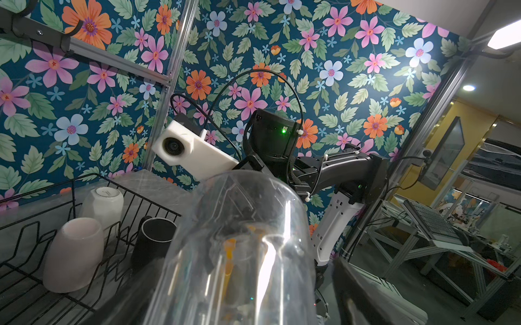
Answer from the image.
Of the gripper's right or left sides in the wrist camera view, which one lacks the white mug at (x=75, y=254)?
Right
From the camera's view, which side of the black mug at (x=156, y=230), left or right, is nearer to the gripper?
Right
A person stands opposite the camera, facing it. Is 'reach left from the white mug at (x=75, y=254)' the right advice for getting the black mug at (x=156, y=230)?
Yes
